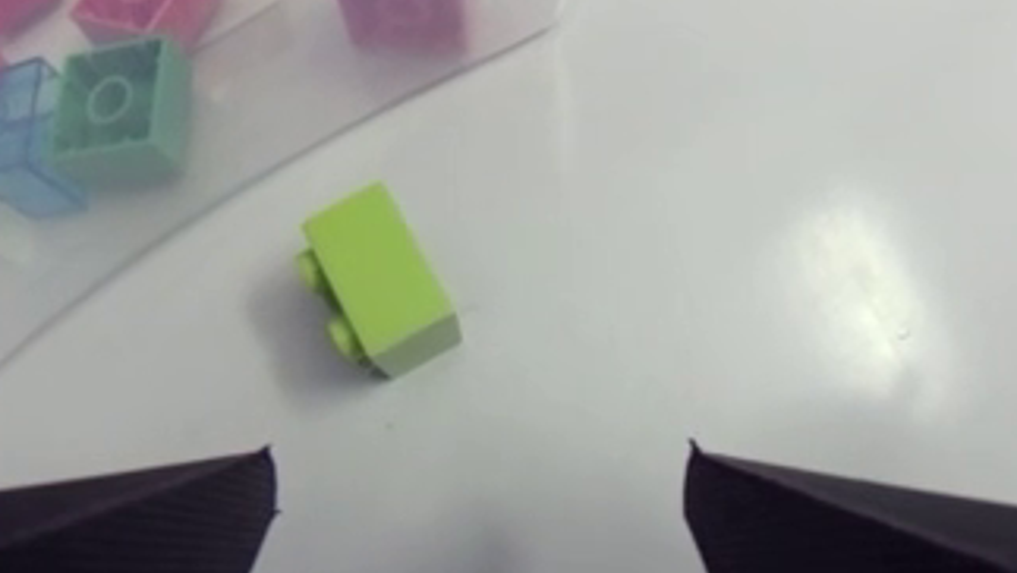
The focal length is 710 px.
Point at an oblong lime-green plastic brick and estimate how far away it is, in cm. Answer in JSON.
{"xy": [376, 284], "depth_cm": 13.6}
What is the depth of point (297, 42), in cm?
18.6
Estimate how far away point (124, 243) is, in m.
0.172
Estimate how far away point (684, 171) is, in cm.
17.4
